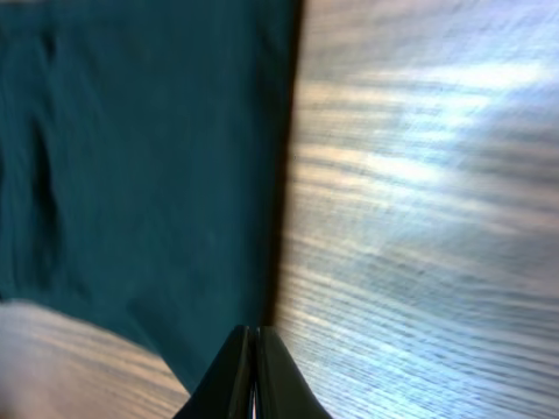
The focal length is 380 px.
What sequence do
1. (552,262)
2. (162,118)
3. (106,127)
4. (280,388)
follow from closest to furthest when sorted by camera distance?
1. (280,388)
2. (552,262)
3. (162,118)
4. (106,127)

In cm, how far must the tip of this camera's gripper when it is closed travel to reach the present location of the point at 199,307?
12.3

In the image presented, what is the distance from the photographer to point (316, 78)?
16.5 centimetres

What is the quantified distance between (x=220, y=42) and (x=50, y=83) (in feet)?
0.47

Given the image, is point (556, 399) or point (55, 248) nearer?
point (556, 399)

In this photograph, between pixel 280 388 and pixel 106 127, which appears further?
pixel 106 127

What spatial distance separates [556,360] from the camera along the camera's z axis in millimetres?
138

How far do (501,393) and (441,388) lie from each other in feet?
0.07

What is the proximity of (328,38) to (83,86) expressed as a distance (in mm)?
157

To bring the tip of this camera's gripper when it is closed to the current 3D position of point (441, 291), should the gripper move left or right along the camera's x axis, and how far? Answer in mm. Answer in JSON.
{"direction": "right", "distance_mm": 70}

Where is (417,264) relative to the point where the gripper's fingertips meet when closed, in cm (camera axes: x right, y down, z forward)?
(6.2, -1.2, 6.1)

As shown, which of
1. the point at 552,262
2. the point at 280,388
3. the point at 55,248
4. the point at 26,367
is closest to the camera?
the point at 280,388

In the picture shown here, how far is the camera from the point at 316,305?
18.1cm

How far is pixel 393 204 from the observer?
0.16 meters

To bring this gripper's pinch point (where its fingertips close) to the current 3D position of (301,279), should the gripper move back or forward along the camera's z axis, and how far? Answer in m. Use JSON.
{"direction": "forward", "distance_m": 0.088}

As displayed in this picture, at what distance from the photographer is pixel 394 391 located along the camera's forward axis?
0.552 feet

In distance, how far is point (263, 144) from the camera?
175 millimetres

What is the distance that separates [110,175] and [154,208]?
0.04 meters

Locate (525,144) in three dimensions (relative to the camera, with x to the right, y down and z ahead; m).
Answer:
(0.083, -0.022, 0.133)

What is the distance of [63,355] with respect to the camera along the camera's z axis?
1.007 feet

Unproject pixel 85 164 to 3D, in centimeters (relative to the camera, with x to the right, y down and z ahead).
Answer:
(-12.8, -3.0, 23.9)

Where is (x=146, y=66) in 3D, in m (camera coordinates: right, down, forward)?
(-0.072, -0.077, 0.199)

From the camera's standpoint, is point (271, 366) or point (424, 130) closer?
point (271, 366)

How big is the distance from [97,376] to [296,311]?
0.20 meters

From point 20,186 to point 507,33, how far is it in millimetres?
312

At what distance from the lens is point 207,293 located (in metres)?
0.20

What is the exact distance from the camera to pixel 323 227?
173 mm
